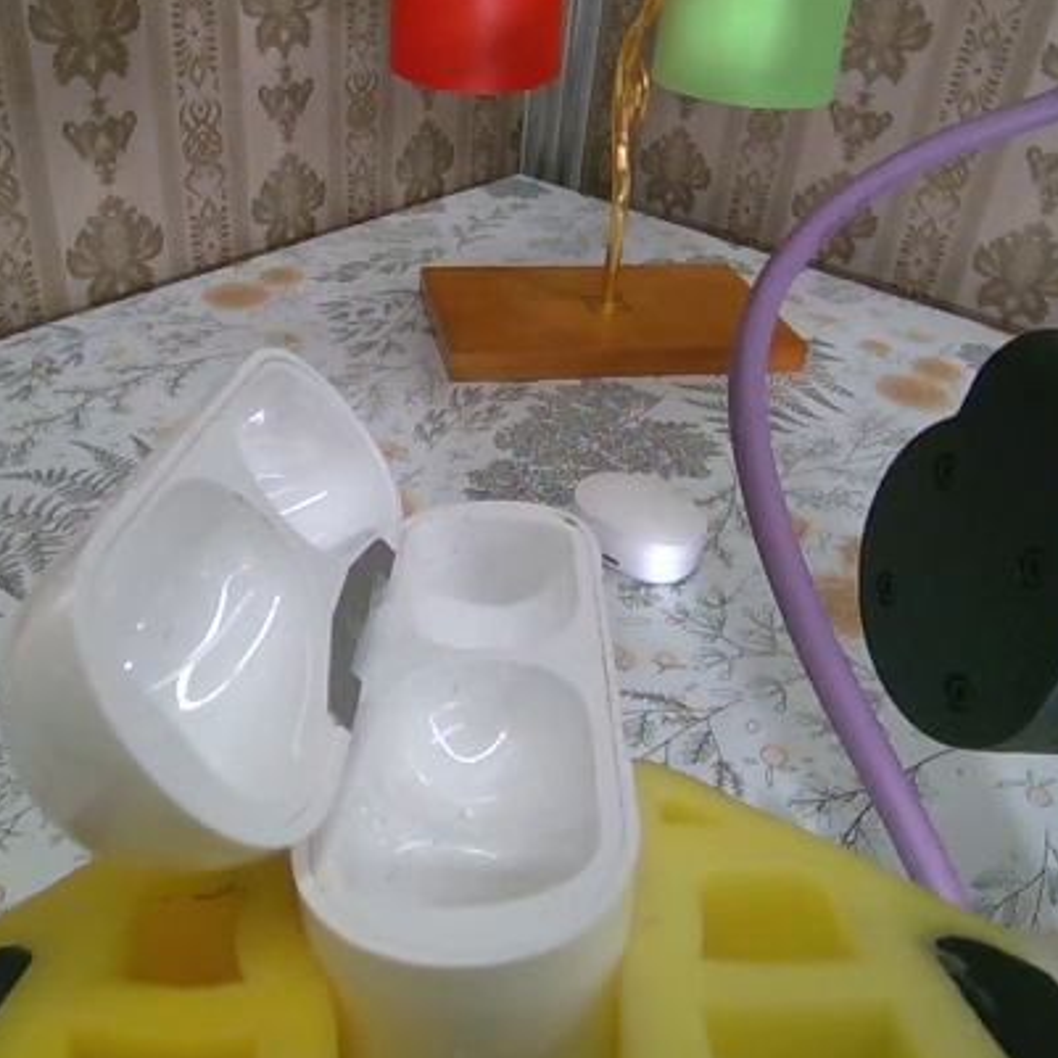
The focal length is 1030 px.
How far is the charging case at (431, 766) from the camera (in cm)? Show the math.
Real size ≈ 3.9 cm
Edges: (112, 502), (626, 928)
Size in pixels = √((626 − 112)² + (928 − 502)²) = 668 px
Depth = focal length × real size / size in pixels = 1030 × 3.9 / 668 = 6.0 cm
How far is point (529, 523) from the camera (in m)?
0.098
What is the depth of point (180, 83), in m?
0.625
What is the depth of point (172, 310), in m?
0.625
